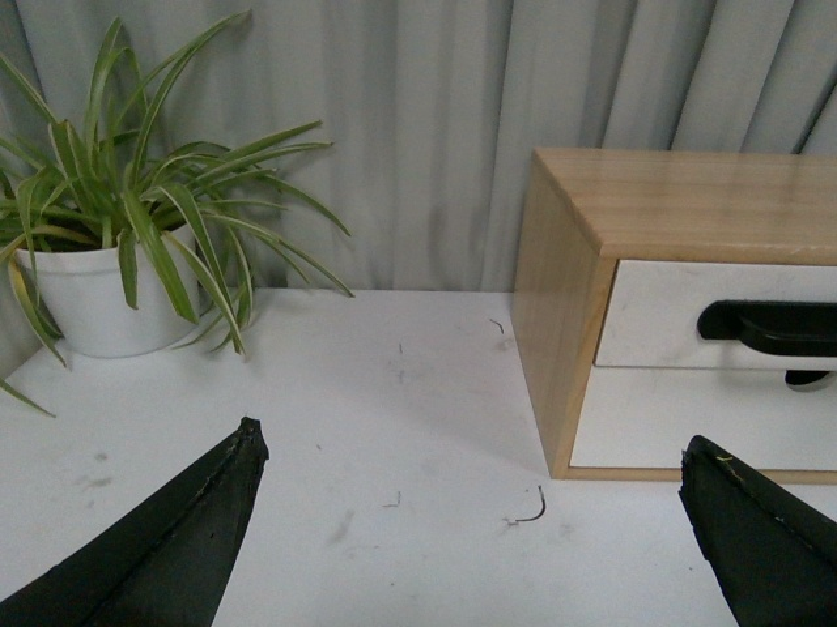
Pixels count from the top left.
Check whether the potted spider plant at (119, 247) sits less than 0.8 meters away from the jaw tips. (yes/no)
Yes.
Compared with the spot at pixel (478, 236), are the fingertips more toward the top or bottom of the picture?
The fingertips are nearer the bottom of the picture than the spot at pixel (478, 236).
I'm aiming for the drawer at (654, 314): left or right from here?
The answer is right.
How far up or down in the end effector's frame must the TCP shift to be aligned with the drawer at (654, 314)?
The gripper's vertical error to the drawer at (654, 314), expressed in its own frame, is 0.096 meters down.
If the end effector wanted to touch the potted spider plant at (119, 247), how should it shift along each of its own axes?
Shift 0.257 meters left, 0.093 meters down and 0.327 meters forward.
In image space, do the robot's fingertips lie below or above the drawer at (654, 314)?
In the picture, the robot's fingertips are below the drawer at (654, 314).
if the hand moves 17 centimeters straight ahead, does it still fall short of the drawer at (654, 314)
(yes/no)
Yes.
